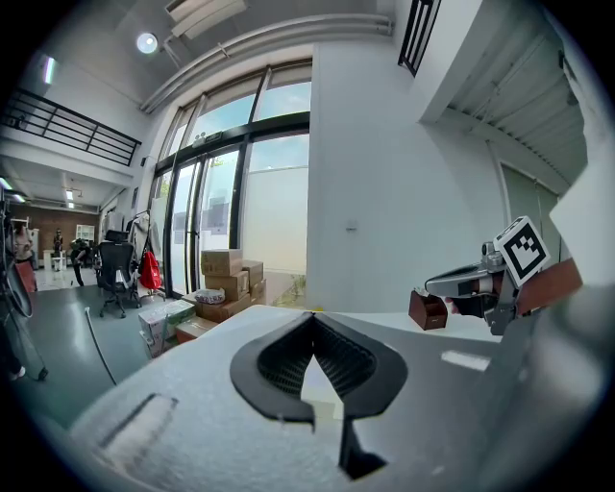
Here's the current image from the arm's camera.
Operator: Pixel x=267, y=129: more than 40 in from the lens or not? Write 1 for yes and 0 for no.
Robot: 1
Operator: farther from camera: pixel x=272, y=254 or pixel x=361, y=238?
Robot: pixel x=272, y=254
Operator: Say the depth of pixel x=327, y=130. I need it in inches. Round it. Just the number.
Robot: 48
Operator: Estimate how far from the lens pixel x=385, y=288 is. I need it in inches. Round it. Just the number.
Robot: 43
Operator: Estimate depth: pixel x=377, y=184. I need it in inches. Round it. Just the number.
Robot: 45
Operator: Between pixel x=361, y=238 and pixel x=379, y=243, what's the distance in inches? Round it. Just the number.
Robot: 6
